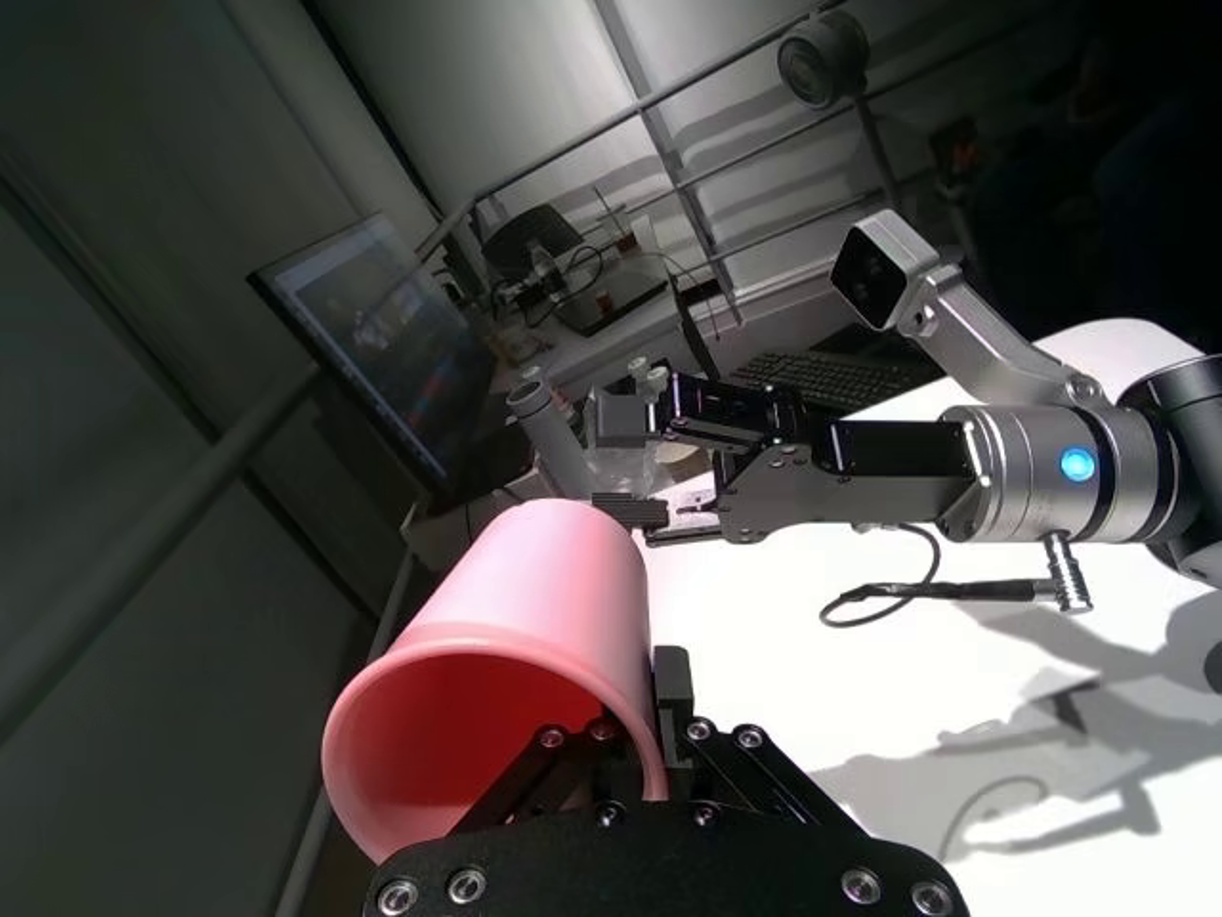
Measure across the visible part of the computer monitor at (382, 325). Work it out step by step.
Real span ≈ 36.3 cm
Endpoints: (313, 244), (472, 430)
Apparent span = √((472 − 313)² + (430 − 244)²) = 245 px
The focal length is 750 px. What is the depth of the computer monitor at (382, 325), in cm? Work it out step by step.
Distance from the camera = focal length × real span ÷ apparent span = 750 × 36.3 ÷ 245 = 111.1 cm
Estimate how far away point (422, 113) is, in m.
3.124
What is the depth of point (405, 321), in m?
1.212
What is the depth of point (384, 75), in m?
3.058
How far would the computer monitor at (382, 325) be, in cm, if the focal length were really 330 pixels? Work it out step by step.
Distance from the camera = focal length × real span ÷ apparent span = 330 × 36.3 ÷ 245 = 48.9 cm
